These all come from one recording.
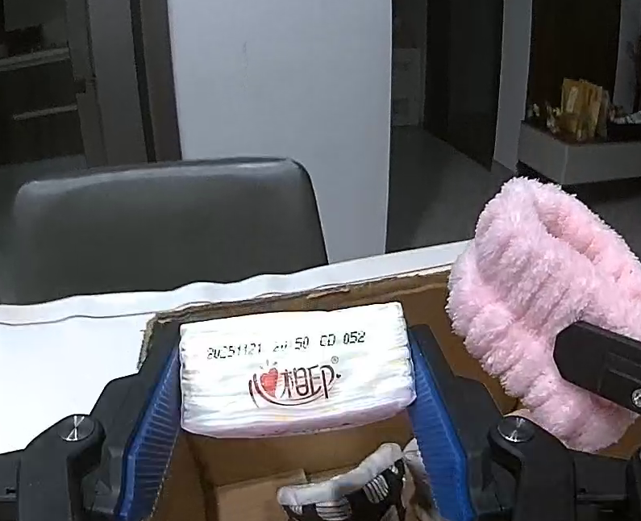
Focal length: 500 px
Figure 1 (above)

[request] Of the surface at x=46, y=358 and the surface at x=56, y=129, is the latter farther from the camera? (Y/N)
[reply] Y
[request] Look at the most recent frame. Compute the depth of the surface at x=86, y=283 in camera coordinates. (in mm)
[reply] Approximately 511 mm
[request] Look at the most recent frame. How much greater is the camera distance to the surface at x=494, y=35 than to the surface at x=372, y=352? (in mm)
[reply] Approximately 2357 mm
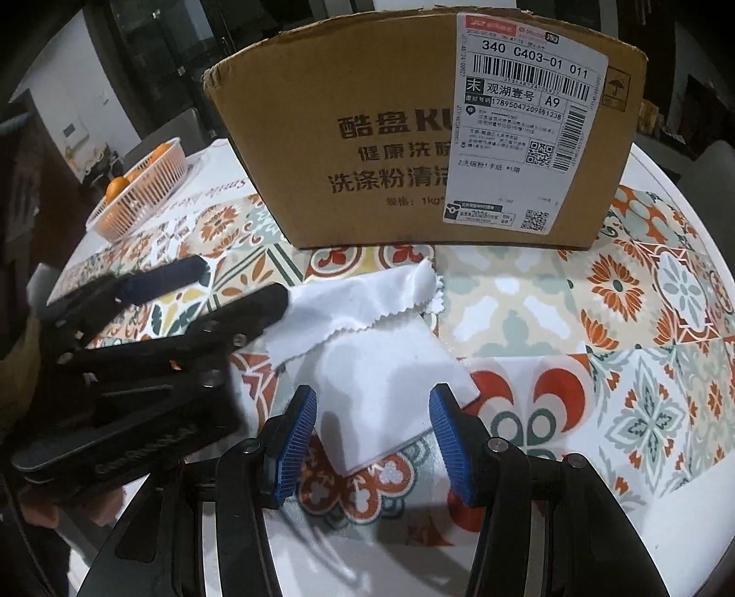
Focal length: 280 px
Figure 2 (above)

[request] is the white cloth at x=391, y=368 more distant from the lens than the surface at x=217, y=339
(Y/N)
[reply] Y
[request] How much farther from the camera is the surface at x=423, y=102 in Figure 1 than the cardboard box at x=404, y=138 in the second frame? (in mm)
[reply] 3321 mm
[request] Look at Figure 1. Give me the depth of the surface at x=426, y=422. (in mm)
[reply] Approximately 94 mm
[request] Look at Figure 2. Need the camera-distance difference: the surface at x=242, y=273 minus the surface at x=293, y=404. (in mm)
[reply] Approximately 107 mm
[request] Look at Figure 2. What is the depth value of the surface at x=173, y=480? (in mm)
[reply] Approximately 58 mm
